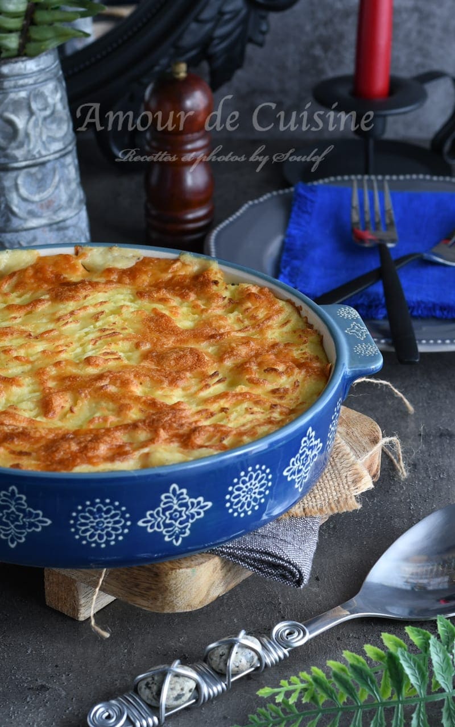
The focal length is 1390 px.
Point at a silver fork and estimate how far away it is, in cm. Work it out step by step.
Position in the image: (387, 266)
Edges: (364, 177), (410, 362)
Size in pixels = sqrt((410 - 364)^2 + (362 - 177)^2) = 191 px
Physical size: about 14.8 cm
Distance = focal length * physical size / size in pixels = 1390 * 14.8 / 191 = 107.7 cm
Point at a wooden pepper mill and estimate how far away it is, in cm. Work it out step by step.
Position in the image: (178, 160)
Edges: (178, 247), (180, 62)
Size in pixels = sqrt((180 - 178)^2 + (247 - 62)^2) = 185 px
Physical size: about 15.9 cm
Distance = focal length * physical size / size in pixels = 1390 * 15.9 / 185 = 119.5 cm
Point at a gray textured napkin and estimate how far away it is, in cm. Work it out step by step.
Position in the image: (277, 550)
Edges: (211, 552), (316, 544)
Size in pixels = sqrt((316 - 211)^2 + (552 - 544)^2) = 105 px
Physical size: about 6.5 cm
Distance = focal length * physical size / size in pixels = 1390 * 6.5 / 105 = 86.0 cm
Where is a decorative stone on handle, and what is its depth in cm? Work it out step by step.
Position in the image: (170, 689)
Edges: (137, 688), (195, 685)
Size in pixels = sqrt((195 - 137)^2 + (688 - 685)^2) = 58 px
Physical size: about 3.3 cm
Distance = focal length * physical size / size in pixels = 1390 * 3.3 / 58 = 79.1 cm
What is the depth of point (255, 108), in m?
1.536
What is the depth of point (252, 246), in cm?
118.1
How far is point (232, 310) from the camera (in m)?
0.933
